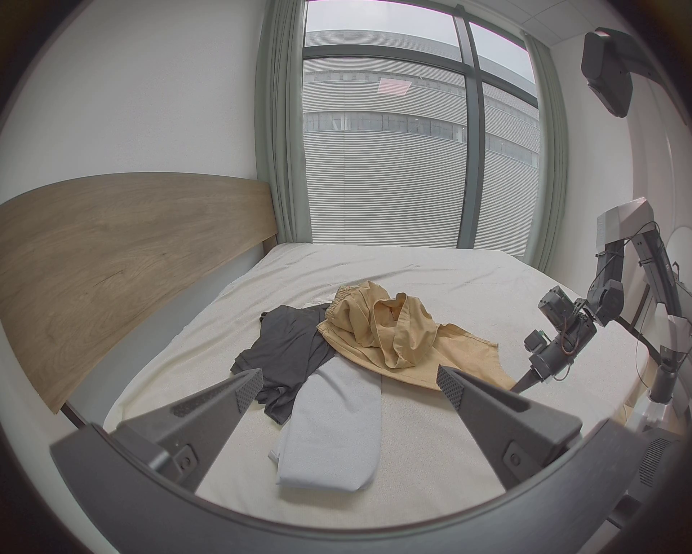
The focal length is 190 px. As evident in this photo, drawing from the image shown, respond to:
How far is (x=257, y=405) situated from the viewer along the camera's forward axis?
0.29 meters

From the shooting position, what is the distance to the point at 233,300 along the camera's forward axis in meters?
0.63

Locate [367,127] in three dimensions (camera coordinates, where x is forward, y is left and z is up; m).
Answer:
(1.214, -0.175, 1.156)

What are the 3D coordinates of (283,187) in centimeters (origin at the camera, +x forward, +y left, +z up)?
(122.4, 43.8, 63.5)

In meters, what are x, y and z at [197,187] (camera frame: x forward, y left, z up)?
(0.558, 0.567, 0.341)

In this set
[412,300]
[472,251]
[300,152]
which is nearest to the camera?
[412,300]

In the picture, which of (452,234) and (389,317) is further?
(452,234)

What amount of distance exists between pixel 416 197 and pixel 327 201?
734mm

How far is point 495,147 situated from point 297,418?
2.13 m

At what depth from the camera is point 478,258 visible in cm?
116.7

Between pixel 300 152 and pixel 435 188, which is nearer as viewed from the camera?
pixel 300 152

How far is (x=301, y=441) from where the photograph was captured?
22.2 centimetres

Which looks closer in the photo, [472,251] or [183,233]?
[183,233]

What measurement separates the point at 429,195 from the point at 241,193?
1.40 m

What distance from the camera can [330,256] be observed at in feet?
3.69

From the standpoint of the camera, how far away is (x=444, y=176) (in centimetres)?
135.5

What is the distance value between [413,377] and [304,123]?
1.71 metres

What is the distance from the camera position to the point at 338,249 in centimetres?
126.1

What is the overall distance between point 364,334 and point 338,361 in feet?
0.29

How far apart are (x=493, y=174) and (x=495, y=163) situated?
10.5cm

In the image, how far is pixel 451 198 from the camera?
142.5 centimetres

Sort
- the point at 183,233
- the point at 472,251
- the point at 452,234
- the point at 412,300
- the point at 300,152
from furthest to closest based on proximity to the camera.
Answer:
the point at 452,234
the point at 472,251
the point at 300,152
the point at 183,233
the point at 412,300

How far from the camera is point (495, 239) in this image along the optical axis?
146.2cm
